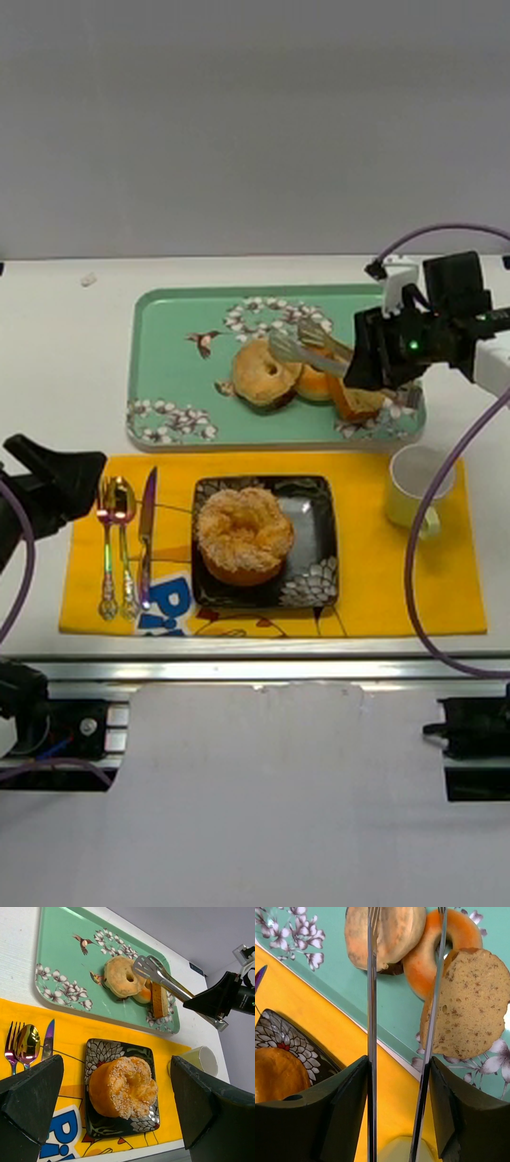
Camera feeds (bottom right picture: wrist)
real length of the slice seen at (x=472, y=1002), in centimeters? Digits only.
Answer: 10.6
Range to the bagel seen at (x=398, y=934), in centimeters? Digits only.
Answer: 19.6
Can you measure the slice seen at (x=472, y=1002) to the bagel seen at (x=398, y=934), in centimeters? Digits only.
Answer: 9.6
